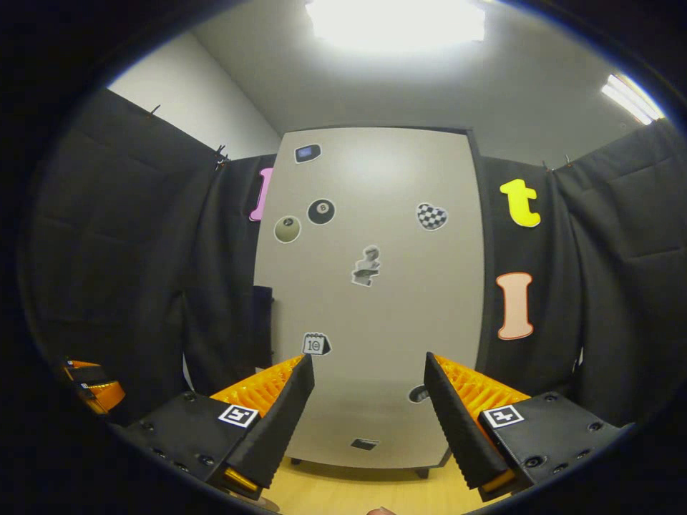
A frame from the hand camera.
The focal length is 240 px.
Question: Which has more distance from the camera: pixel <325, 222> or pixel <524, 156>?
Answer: Pixel <524, 156>.

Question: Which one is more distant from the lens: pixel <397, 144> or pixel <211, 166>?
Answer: Pixel <211, 166>.

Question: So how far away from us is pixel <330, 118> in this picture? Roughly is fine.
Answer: 77 in.

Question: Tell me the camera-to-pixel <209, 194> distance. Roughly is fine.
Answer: 33 in.

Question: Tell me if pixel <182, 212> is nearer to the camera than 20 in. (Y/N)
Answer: N.

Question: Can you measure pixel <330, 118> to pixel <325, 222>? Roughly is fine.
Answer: 88 in.

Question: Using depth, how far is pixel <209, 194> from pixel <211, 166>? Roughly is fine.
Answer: 7 in.

